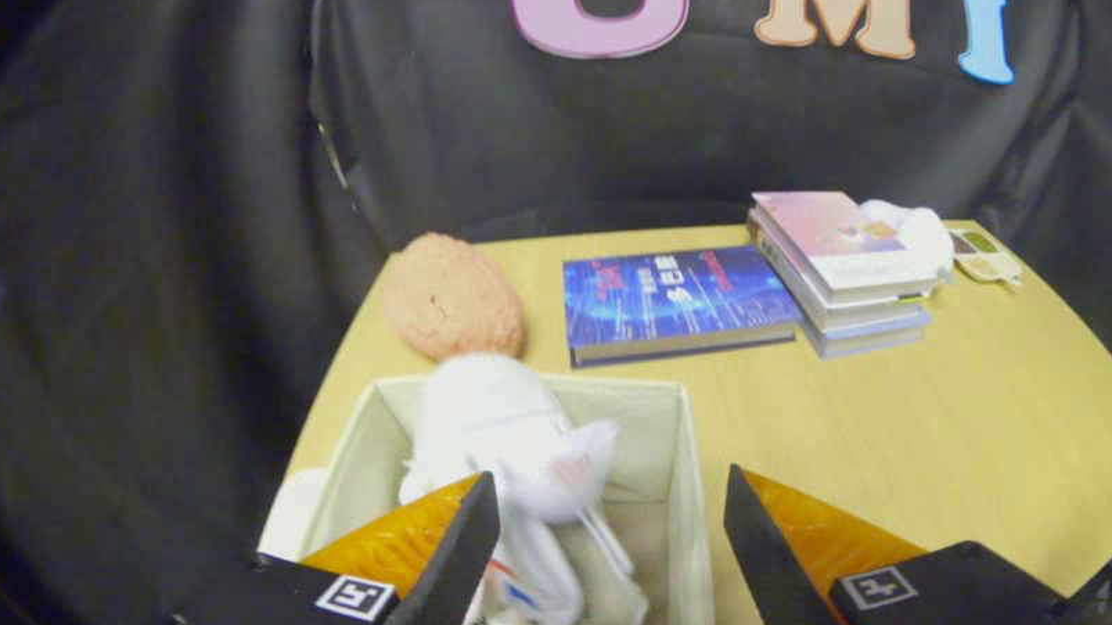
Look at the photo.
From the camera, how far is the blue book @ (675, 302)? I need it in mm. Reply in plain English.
The camera sees the blue book @ (675, 302) at a depth of 498 millimeters.
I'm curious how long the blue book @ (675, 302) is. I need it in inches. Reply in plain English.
At its longest, the blue book @ (675, 302) measures roughly 10.3 inches.
